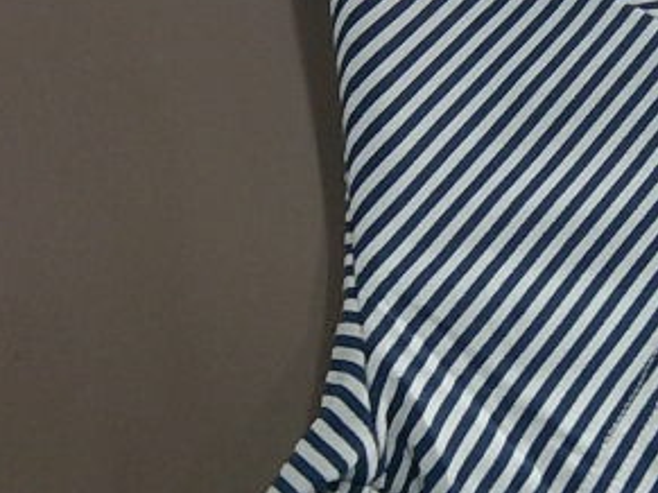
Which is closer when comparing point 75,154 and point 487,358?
point 487,358

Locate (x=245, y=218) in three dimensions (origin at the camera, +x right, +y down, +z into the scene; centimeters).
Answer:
(-2.2, -0.8, 29.0)

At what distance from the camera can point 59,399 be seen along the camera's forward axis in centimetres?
27.5

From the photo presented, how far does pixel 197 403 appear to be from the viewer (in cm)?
27.6

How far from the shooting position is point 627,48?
11.79 inches

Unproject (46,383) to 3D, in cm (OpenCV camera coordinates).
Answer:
(-7.1, 3.4, 27.7)

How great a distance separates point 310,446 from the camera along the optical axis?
0.251 meters

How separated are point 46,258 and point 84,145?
3.3 centimetres

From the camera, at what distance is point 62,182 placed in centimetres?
29.3

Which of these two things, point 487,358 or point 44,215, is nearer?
point 487,358

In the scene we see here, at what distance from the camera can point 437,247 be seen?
27.6 cm

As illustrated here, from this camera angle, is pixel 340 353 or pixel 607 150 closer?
pixel 340 353

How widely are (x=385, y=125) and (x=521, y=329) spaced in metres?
0.066

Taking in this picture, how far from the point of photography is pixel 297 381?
10.93 inches

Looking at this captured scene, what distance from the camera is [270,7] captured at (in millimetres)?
310

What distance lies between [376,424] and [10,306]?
10.2 cm

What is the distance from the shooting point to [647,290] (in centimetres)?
27.8

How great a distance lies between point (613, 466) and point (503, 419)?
30mm

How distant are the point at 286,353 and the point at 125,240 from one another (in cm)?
5.3

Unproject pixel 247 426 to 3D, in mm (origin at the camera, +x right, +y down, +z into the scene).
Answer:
(-20, 46, 274)

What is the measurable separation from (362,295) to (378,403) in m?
0.030
